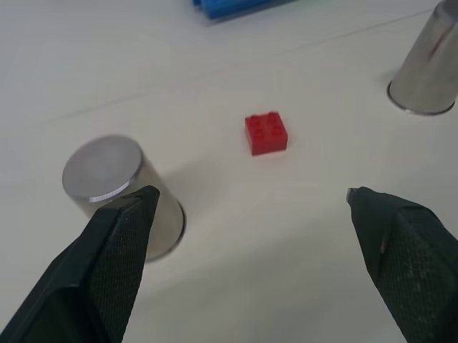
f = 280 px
### would the red block at pixel (266,132) be more than 2 cm across
(yes/no)
Yes.

